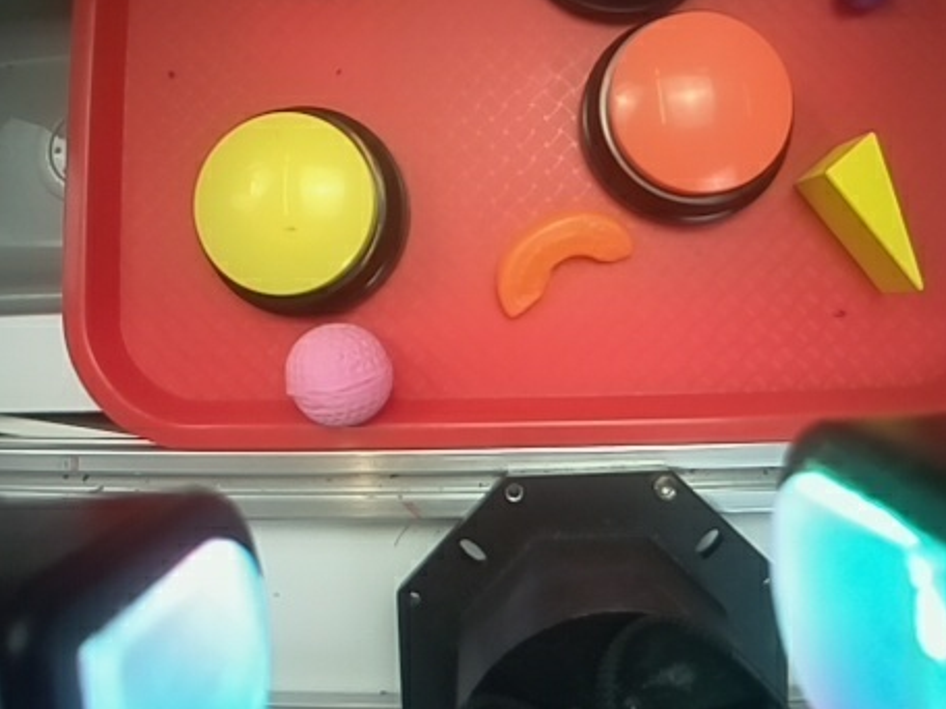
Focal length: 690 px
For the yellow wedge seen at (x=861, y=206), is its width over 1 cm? yes
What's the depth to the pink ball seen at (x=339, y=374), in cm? 25.3
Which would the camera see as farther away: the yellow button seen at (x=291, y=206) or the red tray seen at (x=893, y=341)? red tray
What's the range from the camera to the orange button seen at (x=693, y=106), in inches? 10.4
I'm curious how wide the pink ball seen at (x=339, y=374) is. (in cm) 4.0
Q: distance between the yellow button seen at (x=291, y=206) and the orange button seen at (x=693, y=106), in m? 0.158
